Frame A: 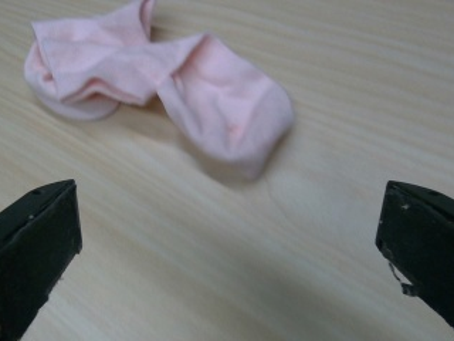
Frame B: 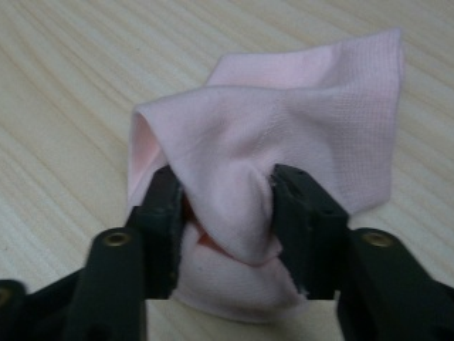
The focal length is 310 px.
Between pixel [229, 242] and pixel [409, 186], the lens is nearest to pixel [229, 242].
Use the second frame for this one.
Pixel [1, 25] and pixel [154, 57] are 7.7 centimetres apart.
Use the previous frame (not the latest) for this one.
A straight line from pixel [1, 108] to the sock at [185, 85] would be 14.2 centimetres long.
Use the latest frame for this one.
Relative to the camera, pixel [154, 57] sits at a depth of 13.4 centimetres.
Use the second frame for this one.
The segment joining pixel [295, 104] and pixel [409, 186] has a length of 6.2 centimetres.
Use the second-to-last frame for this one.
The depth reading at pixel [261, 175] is 17.5 centimetres.
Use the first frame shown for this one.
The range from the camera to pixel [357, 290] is 14.7 centimetres.
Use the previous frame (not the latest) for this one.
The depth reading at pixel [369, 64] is 19.9 centimetres.
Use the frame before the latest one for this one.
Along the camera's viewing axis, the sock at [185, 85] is 20.1 centimetres out.
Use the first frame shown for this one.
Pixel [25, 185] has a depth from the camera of 18.5 centimetres.
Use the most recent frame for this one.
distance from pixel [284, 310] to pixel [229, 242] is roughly 2.7 centimetres
